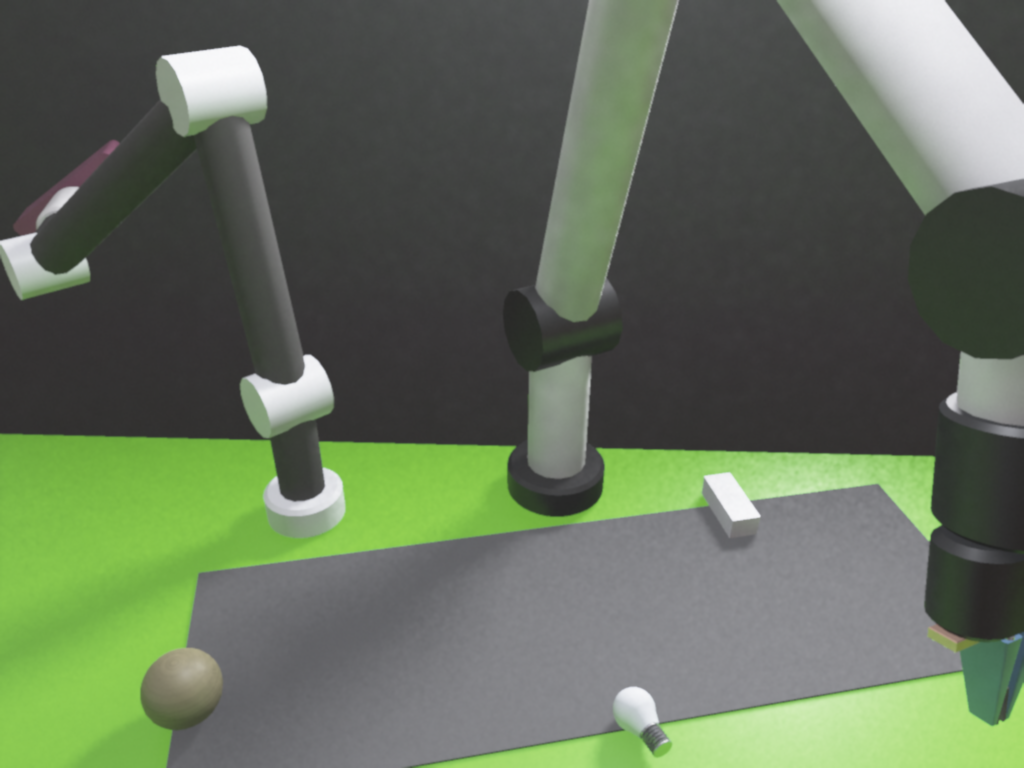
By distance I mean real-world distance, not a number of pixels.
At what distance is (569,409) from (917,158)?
0.43 m

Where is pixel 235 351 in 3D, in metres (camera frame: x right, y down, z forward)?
(-0.391, -0.046, 1.181)

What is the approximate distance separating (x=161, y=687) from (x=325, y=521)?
22.8 centimetres

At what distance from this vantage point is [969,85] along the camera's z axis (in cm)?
36.5

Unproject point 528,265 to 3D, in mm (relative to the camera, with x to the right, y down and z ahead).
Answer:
(22, -155, 1094)

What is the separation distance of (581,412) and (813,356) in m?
0.51

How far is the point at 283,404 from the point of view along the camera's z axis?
713mm

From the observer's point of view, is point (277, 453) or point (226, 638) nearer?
point (226, 638)

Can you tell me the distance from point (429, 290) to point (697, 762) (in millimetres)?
698

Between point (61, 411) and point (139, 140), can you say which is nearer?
point (139, 140)

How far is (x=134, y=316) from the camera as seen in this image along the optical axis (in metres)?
1.16

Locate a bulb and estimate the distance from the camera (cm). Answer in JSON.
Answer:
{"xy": [641, 719], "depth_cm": 59.6}

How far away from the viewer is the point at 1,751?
0.60 metres

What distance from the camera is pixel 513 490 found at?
2.710 ft

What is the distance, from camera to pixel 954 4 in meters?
0.91

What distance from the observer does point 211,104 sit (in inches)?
24.09

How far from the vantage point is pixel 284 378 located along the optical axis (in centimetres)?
71.5

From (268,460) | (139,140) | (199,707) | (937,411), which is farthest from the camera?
(937,411)
